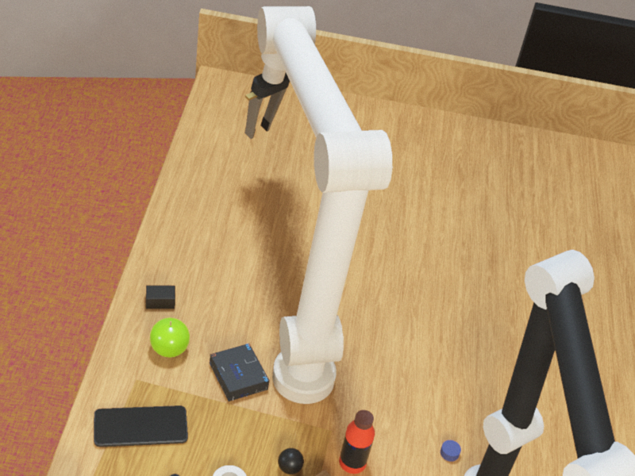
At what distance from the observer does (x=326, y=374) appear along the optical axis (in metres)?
1.868

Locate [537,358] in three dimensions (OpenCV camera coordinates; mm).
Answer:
(311, 171, 1508)

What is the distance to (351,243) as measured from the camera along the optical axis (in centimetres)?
160.6

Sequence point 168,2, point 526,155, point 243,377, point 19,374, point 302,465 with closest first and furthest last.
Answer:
point 302,465 → point 243,377 → point 526,155 → point 19,374 → point 168,2

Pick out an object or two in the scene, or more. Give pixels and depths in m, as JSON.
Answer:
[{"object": "cap", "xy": [450, 451], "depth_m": 1.809}, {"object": "block", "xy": [160, 297], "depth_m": 1.954}]

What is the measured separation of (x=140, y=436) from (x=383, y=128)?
1009 millimetres

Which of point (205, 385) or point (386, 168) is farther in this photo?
point (205, 385)

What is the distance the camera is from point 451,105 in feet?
8.271

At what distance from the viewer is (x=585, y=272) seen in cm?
142.4

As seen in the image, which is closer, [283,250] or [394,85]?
[283,250]

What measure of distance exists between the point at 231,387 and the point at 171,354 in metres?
0.125

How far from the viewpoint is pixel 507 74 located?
244.1cm

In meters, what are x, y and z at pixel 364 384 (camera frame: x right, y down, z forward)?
(0.084, 0.262, 1.909)

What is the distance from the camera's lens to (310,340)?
1771 mm

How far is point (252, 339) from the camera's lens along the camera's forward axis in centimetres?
194.9

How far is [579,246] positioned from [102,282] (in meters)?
1.561

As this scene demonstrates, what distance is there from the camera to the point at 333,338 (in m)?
1.787

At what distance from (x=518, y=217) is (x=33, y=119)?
6.797 feet
